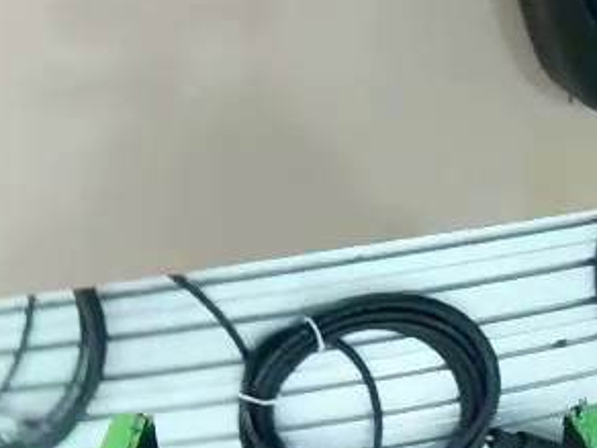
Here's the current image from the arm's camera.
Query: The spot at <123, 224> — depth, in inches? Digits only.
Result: 12.1
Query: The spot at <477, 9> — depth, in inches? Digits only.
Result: 11.3
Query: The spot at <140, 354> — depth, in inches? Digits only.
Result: 19.1
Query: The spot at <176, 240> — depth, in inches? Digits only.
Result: 12.2
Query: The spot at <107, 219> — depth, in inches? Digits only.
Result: 12.0
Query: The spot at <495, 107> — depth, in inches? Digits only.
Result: 11.8
